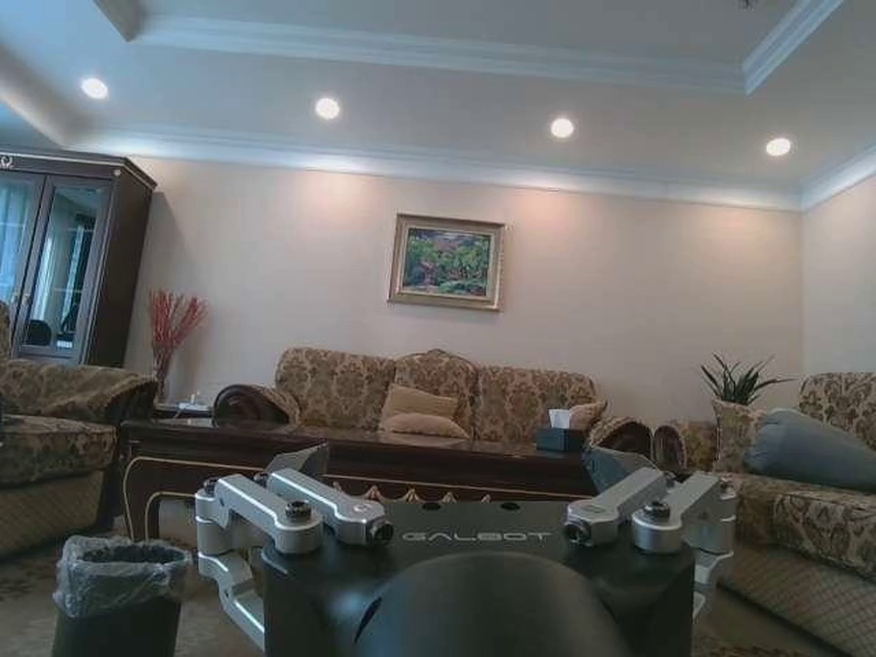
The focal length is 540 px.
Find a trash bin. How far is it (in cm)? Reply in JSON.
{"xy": [117, 590], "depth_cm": 98.4}
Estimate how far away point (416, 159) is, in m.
3.98
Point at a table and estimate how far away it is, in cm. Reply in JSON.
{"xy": [344, 459], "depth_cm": 154.6}
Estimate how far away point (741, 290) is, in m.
3.87
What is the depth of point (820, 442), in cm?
198.2
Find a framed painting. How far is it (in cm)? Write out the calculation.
Location: (448, 262)
Edge pixels: (393, 257), (499, 267)
Apparent size = √((499 - 393)² + (267 - 257)²) = 106 px
Actual size ≈ 76.7 cm
Depth = focal length · actual size / apparent size = 540 · 76.7 / 106 = 390.7 cm
